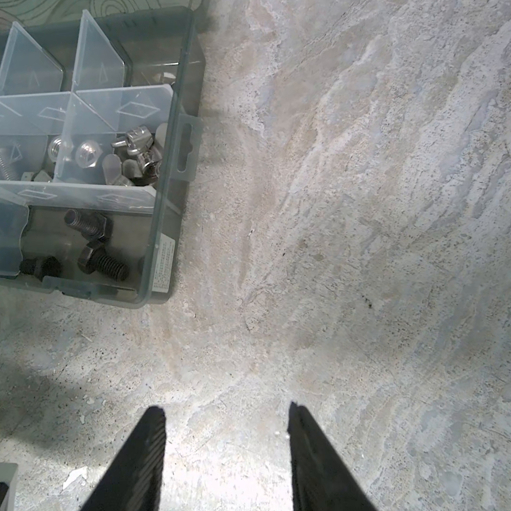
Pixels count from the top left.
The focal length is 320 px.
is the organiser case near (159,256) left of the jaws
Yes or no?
Yes
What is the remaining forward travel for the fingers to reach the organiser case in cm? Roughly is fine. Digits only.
12
